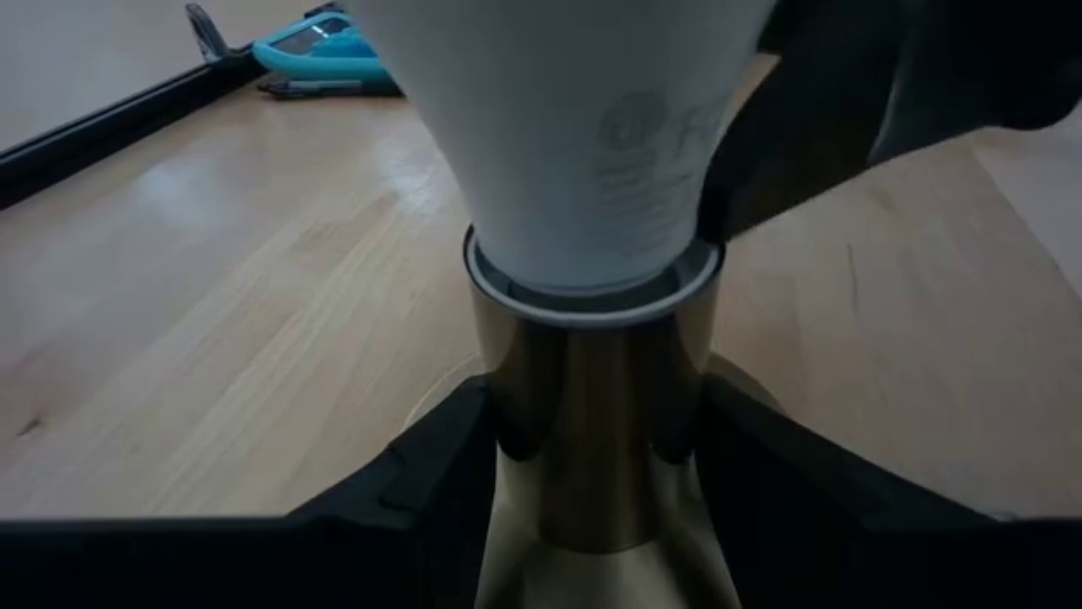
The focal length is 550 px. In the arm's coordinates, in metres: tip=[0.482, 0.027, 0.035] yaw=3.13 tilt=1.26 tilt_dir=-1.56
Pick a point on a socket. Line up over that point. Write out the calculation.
Socket: pixel (590, 422)
Where the gripper would land: (595, 520)
Offset right in the image ≈ -0.002 m
Offset up in the image ≈ -0.019 m, after correcting for the viewing angle (in raw pixels, the point is above the landing spot)
Image right, in the arm's axes = (cos(yaw), sin(yaw)) = (cos(3.13), sin(3.13)) = (-1.000, 0.012)
Image up, in the arm's axes = (-sin(yaw), cos(yaw)) = (-0.012, -1.000)
Move = offset right · image right + offset up · image up = -0.002 · (-1.000, 0.012) + (-0.019) · (-0.012, -1.000) = (0.002, 0.019) m
Target = tip + move = (0.482, 0.027) + (0.002, 0.019) = (0.484, 0.046) m
Distance to move = √(0.002² + 0.019²) = 0.019 m
Already lined up (within 0.02 m)? 0.019 < 0.02, so yes
